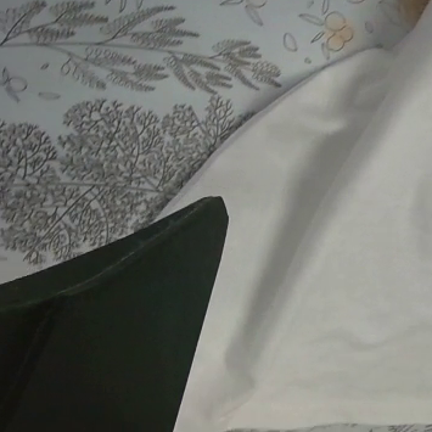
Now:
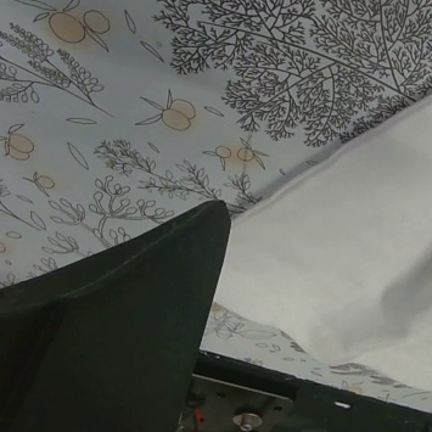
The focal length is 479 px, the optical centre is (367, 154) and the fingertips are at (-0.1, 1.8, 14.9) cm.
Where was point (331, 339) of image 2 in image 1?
[194, 416]
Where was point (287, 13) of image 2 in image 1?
[34, 162]
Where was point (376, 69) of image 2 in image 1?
[132, 181]
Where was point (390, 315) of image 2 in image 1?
[236, 374]
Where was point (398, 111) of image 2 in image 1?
[166, 206]
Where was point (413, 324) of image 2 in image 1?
[254, 373]
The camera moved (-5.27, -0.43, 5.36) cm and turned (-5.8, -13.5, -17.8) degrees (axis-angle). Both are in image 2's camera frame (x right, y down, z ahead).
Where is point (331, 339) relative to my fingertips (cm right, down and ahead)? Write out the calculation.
Match in image 1: (194, 416)
Lens distortion: small
With the camera's turn undone = (194, 416) rotated by (5.8, 13.5, 17.8) degrees = (261, 301)
Parallax in x = 261 - 331 = -70 px
Pixels from centre = 261 - 367 = -106 px
Depth = (focal length * move right - pixels from centre * move ahead) / parallax = (479 * (-5.27) - (-106) * 5.36) / (-70) = (-2524.33 - (-568.16)) / (-70) = -1956.17 / (-70) = 27.9 cm
Right of the camera = (x - centre x) * depth / focal length = (331 - 367) * 27.9 / 479 = -2.1 cm
Down from the camera = (y - centre y) * depth / focal length = (339 - 154) * 27.9 / 479 = 10.8 cm
From the fingertips = (right, down, depth) - fingertips = (-2.1, 10.8, 27.9) - (-0.1, 1.8, 14.9) = (-2.0, 9.0, 13.0) cm
Would the fingertips close on that exact spot? no
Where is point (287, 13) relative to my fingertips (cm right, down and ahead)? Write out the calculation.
Match in image 1: (34, 162)
Lens distortion: small
With the camera's turn undone = (34, 162) rotated by (5.8, 13.5, 17.8) degrees = (194, 41)
Parallax in x = 194 - 287 = -93 px
Pixels from centre = 194 - 367 = -173 px
Depth = (focal length * move right - pixels from centre * move ahead) / parallax = (479 * (-5.27) - (-173) * 5.36) / (-93) = (-2524.33 - (-927.28)) / (-93) = -1597.05 / (-93) = 17.2 cm
Right of the camera = (x - centre x) * depth / focal length = (287 - 367) * 17.2 / 479 = -2.9 cm
Down from the camera = (y - centre y) * depth / focal length = (13 - 154) * 17.2 / 479 = -5.1 cm
From the fingertips = (right, down, depth) - fingertips = (-2.9, -5.1, 17.2) - (-0.1, 1.8, 14.9) = (-2.8, -6.9, 2.3) cm
Would the fingertips close on that exact spot? no
